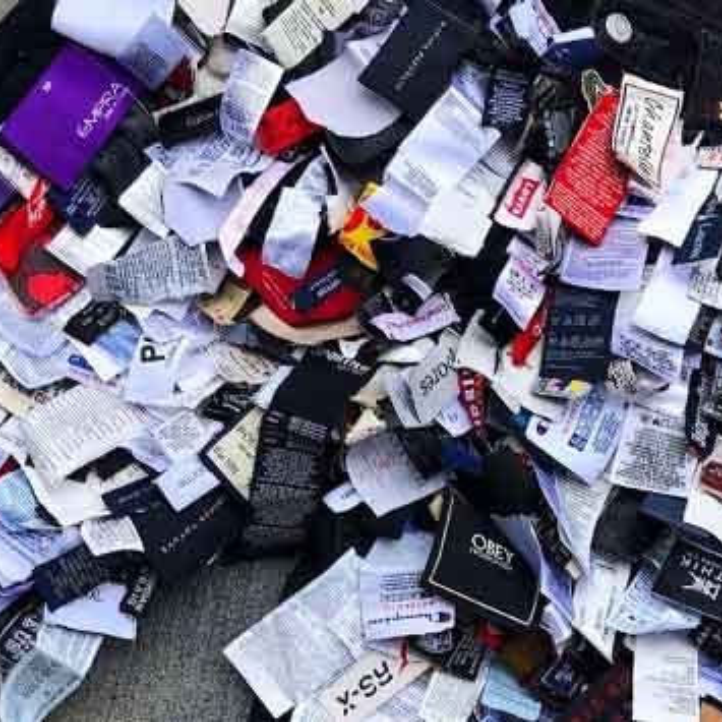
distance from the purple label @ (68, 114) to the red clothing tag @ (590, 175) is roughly 24.8 centimeters
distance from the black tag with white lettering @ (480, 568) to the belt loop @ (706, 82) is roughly 25.8 centimeters
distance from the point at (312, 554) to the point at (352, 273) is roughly 14.5 centimeters
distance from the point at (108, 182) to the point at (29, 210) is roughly 4.0 centimeters
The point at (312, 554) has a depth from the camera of 79.6 centimeters.
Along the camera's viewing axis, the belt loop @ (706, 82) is 76.4 centimeters out.
